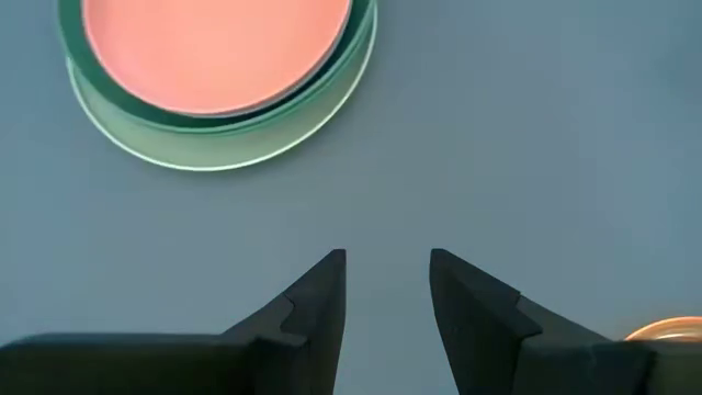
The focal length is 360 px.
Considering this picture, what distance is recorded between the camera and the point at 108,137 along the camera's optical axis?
0.309 metres

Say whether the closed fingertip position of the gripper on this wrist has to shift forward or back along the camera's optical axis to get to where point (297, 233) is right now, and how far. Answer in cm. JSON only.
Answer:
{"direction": "forward", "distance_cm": 17.8}

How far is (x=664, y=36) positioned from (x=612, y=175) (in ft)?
0.426

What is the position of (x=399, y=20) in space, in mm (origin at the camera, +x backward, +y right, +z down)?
(-311, 40, -159)

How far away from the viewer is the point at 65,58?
32.4 cm

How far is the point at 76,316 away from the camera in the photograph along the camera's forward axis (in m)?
0.287

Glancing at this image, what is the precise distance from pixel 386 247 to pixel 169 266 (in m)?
0.178

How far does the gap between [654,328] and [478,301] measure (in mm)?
282

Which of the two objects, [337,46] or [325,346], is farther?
[337,46]

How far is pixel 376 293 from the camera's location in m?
0.277

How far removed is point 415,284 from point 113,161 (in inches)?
10.89

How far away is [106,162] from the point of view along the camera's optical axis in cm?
30.6

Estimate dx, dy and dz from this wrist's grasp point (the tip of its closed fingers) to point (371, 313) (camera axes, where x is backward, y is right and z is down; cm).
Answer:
(-16.5, 0.3, 6.8)

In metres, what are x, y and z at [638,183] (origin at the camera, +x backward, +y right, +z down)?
(-0.280, 0.227, -0.014)

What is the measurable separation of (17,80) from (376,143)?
335mm

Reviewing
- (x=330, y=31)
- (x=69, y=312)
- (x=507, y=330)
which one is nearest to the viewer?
(x=507, y=330)

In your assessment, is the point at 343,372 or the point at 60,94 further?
the point at 60,94

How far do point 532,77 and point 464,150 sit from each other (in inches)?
3.42

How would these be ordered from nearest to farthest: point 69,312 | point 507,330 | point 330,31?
point 507,330 → point 330,31 → point 69,312

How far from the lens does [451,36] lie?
1.004 ft

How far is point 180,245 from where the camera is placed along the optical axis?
292mm

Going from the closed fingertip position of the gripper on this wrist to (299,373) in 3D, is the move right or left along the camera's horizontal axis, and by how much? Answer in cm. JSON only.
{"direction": "left", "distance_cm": 1.8}

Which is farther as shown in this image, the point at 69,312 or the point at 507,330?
the point at 69,312

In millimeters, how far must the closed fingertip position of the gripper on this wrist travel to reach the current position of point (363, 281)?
175

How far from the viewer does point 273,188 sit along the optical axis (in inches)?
11.61

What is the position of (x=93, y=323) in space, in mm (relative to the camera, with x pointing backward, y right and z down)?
(-285, -212, 99)

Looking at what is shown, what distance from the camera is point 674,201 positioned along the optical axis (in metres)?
0.276
